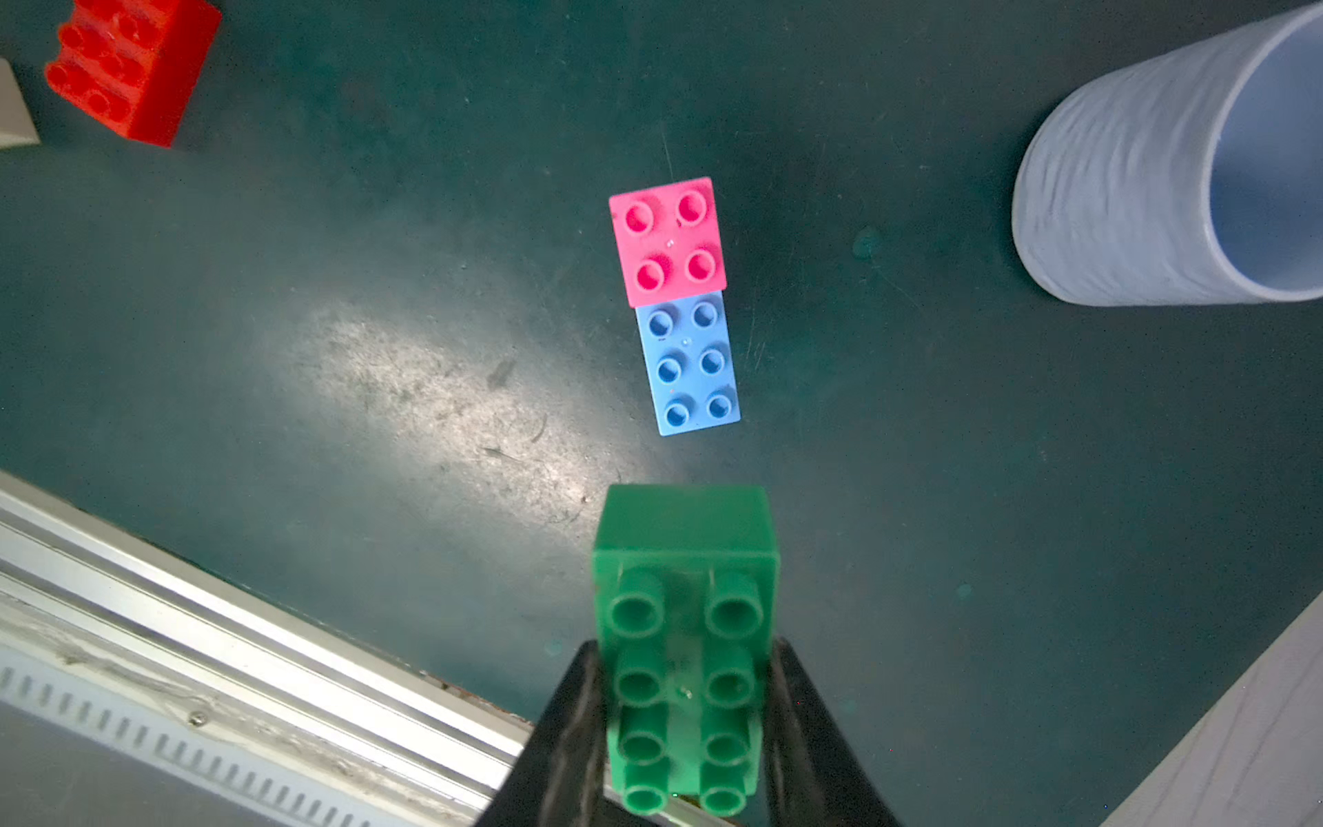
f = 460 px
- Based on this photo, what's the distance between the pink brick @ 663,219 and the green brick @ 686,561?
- ~0.106m
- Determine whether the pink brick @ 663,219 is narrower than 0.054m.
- yep
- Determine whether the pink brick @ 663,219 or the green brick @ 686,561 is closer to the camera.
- the green brick
